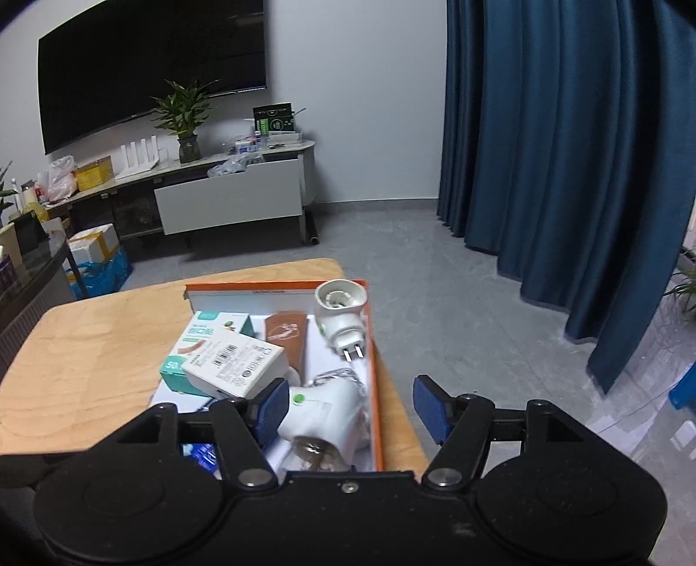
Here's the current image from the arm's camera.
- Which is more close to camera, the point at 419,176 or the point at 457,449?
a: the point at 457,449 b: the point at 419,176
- a: the point at 457,449
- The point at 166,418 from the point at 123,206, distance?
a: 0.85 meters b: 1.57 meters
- b: 1.57 meters
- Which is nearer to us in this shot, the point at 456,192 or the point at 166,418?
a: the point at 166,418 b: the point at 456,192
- a: the point at 166,418
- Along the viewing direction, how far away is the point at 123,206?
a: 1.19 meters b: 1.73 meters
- a: 1.19 meters
